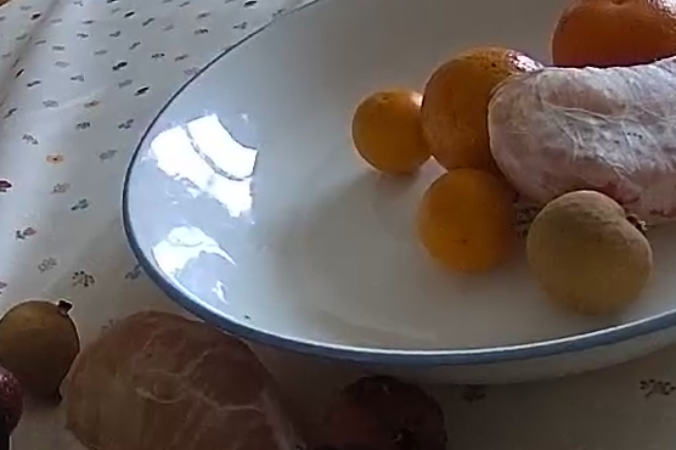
### Horizontally in the image, is the tan round fruit located at (586, 254) on the left or the right of the white plate located at (255, 211)?
right

### Is the tan round fruit located at (586, 254) narrow enough to grasp if the fingers open to 3.6 cm?
Yes

